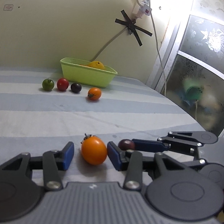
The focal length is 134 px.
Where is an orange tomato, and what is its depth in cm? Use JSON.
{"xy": [94, 150], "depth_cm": 14.4}
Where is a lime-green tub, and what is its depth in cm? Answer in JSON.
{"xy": [88, 78], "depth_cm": 37.1}
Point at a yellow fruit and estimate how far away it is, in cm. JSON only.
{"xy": [96, 64], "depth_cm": 44.5}
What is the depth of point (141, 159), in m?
0.092
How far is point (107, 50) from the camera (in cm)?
53.0
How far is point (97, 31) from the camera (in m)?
0.460
